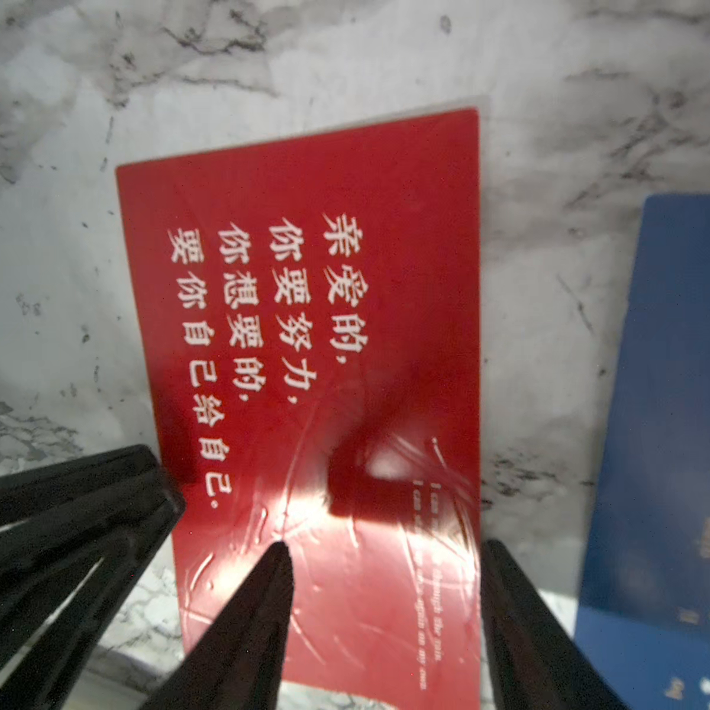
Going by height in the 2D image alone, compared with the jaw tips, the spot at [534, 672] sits lower.
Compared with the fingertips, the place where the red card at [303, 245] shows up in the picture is higher.
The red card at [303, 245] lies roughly 75 millimetres from the fingertips.
